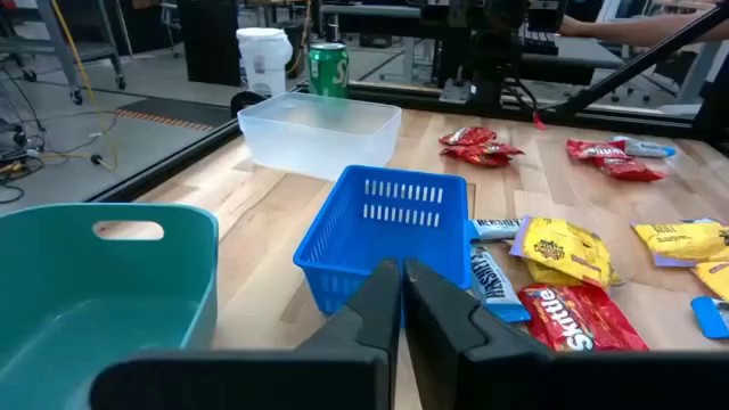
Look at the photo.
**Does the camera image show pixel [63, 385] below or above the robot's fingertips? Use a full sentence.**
In the camera image, pixel [63, 385] is below the robot's fingertips.

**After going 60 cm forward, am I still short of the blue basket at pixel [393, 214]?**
No.

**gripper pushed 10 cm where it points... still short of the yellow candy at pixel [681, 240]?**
Yes.

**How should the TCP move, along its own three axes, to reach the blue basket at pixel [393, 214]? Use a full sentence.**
Go 1.4 cm to the right, 7.4 cm down and 24.4 cm forward.

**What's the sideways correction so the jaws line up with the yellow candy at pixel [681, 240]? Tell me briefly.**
27.3 cm to the right, roughly.

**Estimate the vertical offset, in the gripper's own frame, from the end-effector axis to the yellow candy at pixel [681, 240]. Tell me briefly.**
It's 8.5 cm down in the gripper's frame.

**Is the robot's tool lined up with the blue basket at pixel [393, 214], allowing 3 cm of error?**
No.

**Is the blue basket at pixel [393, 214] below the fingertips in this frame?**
No.

